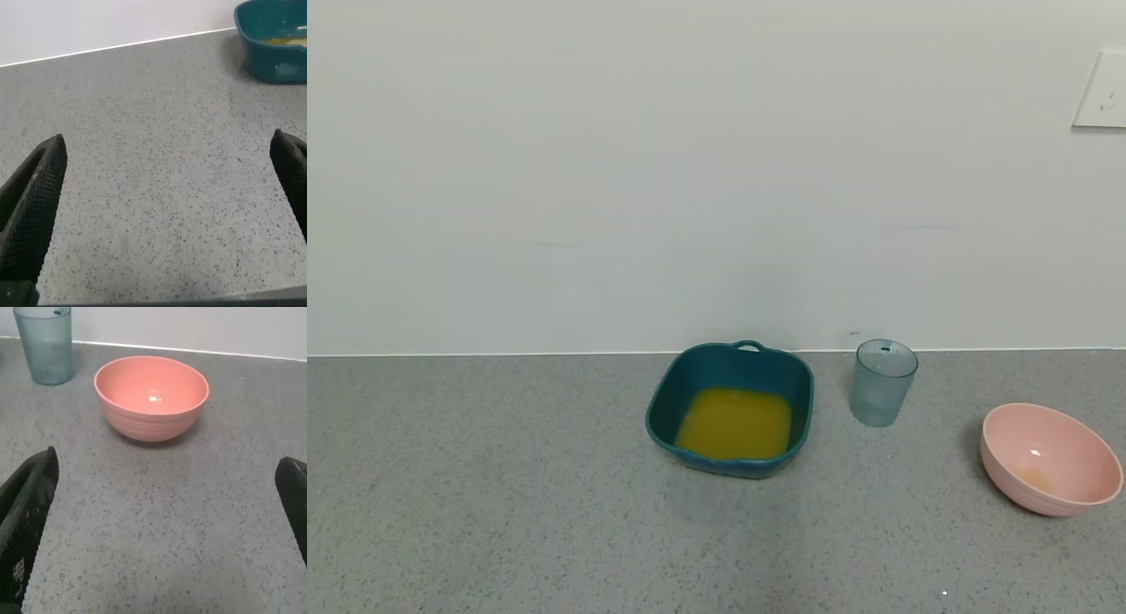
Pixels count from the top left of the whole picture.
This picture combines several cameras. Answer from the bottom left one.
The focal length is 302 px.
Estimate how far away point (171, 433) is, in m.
0.379
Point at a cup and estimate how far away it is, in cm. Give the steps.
Location: (45, 344)
Edge pixels: (23, 346), (71, 344)
Apparent size = √((71 − 23)² + (346 − 344)²) = 48 px
Actual size ≈ 7.3 cm
Depth = focal length × actual size ÷ apparent size = 302 × 7.3 ÷ 48 = 45.9 cm
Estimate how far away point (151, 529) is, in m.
0.315
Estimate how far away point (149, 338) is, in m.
0.623
